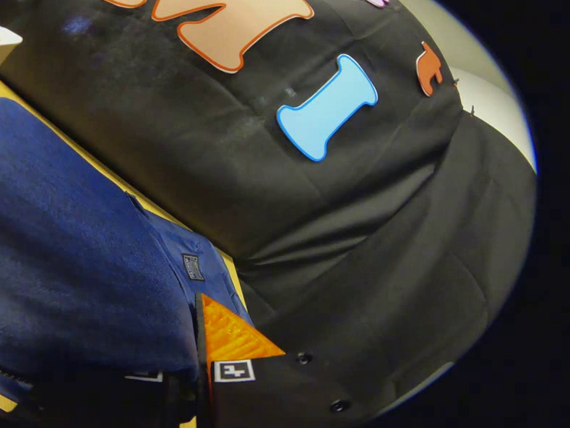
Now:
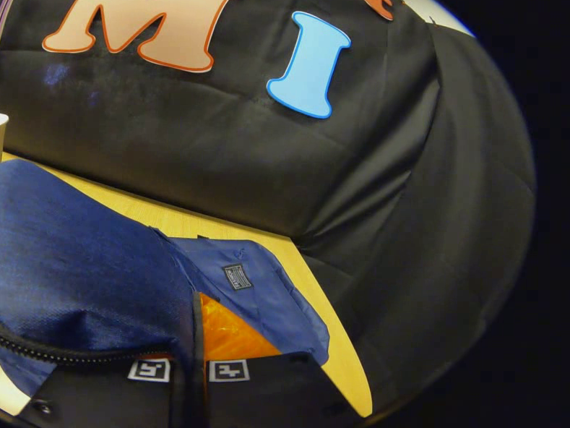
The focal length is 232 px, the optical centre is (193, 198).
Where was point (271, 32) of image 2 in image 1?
[310, 63]
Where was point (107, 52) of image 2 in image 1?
[148, 17]
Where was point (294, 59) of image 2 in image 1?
[316, 96]
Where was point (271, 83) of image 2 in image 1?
[283, 109]
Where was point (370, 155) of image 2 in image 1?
[340, 209]
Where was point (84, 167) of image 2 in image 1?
[62, 115]
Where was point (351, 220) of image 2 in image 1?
[294, 261]
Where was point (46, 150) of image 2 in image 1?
[36, 89]
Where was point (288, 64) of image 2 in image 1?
[309, 98]
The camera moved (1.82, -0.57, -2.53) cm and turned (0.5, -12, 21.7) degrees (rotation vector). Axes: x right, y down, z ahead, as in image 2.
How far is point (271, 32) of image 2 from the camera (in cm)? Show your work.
Same point in image 1: (310, 63)
Lens distortion: too large to triangulate
Estimated depth: about 35.6 cm
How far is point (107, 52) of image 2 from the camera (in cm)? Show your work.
Same point in image 1: (148, 17)
Lens distortion: too large to triangulate
Estimated depth: about 36.2 cm
